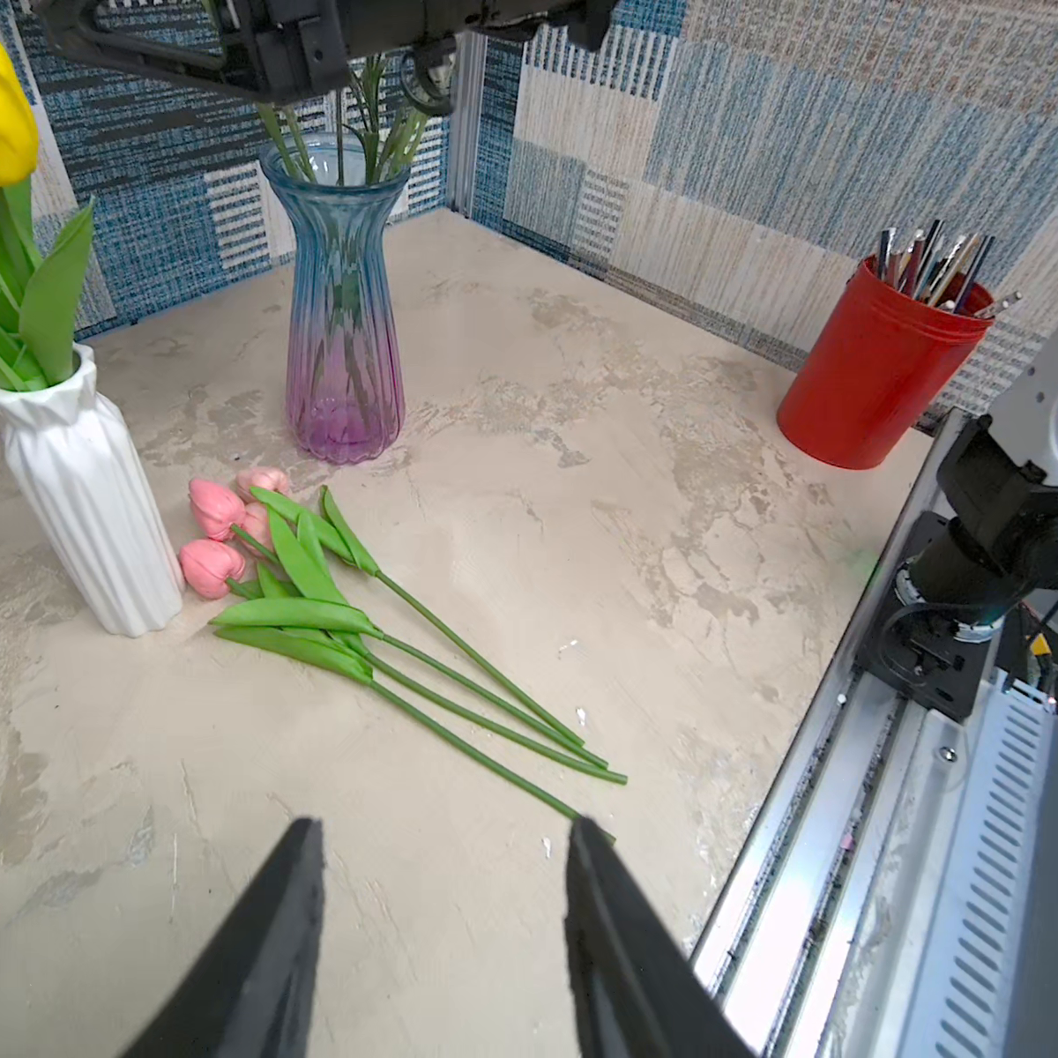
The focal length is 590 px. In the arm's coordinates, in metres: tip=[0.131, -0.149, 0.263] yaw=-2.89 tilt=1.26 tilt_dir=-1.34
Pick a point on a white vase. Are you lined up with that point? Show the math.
White vase: at (74, 460)
Where the gripper would land if lowered straight down: (415, 1045)
Error right in the image ≈ -0.181 m
Error up in the image ≈ 0.196 m
Image right, in the arm's axes = (cos(yaw), sin(yaw)) = (cos(-2.89), sin(-2.89)) = (-0.969, -0.249)
Image up, in the arm's axes = (-sin(yaw), cos(yaw)) = (0.249, -0.969)
Move = error right × image right + error up × image up = -0.181 × (-0.969, -0.249) + 0.196 × (0.249, -0.969) = (0.224, -0.145) m
Target = tip + move = (0.131, -0.149) + (0.224, -0.145) = (0.355, -0.294) m
Distance to move = √(0.224² + (-0.145)²) = 0.267 m
Lined up (within 0.02 m)? 0.267 ≥ 0.02, so no
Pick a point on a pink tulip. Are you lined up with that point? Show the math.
Pink tulip: at (209, 560)
Where the gripper would land if lowered straight down: (415, 1045)
Error right in the image ≈ -0.150 m
Error up in the image ≈ 0.236 m
Image right, in the arm's axes = (cos(yaw), sin(yaw)) = (cos(-2.89), sin(-2.89)) = (-0.969, -0.249)
Image up, in the arm's axes = (-sin(yaw), cos(yaw)) = (0.249, -0.969)
Move = error right × image right + error up × image up = -0.150 × (-0.969, -0.249) + 0.236 × (0.249, -0.969) = (0.204, -0.191) m
Target = tip + move = (0.131, -0.149) + (0.204, -0.191) = (0.335, -0.340) m
Distance to move = √(0.204² + (-0.191)²) = 0.279 m
Lined up (within 0.02 m)? 0.279 ≥ 0.02, so no
